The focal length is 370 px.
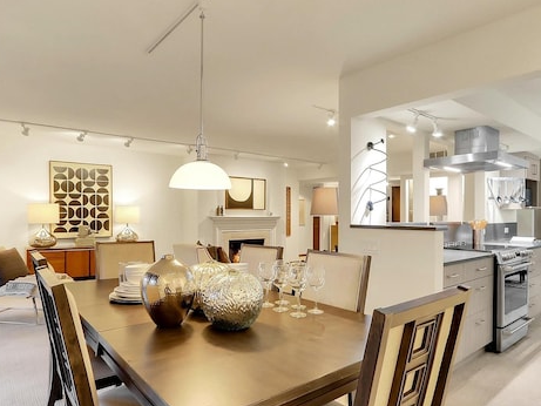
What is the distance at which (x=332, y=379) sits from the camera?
1108mm

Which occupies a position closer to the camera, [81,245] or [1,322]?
[1,322]

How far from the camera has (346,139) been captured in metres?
3.17

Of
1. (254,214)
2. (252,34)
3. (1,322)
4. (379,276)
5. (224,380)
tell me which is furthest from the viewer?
(254,214)

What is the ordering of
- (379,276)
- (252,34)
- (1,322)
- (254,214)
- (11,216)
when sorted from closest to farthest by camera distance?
1. (252,34)
2. (379,276)
3. (1,322)
4. (11,216)
5. (254,214)

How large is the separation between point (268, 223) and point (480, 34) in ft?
20.2

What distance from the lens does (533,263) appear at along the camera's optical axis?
157 inches

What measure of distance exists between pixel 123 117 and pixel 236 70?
6.83 ft

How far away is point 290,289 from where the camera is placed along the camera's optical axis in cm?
187

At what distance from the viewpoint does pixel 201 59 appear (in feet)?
9.24

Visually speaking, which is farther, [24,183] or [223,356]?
[24,183]

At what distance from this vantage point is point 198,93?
3622 mm

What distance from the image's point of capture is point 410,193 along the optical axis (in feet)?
27.3

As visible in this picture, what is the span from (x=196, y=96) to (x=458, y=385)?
10.9ft

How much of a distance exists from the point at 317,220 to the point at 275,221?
2835 mm

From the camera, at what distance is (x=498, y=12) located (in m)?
2.13

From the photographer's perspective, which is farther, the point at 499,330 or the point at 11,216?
the point at 11,216

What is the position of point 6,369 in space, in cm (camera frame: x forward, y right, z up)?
(290, -207, -130)

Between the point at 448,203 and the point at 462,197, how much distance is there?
500 millimetres

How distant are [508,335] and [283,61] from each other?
3.05m

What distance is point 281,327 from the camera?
1.54 meters

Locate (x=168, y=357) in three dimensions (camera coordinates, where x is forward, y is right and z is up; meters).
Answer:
(1.23, -0.34, -0.51)

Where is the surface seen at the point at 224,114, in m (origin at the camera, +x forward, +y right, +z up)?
(4.43, -0.54, 1.04)
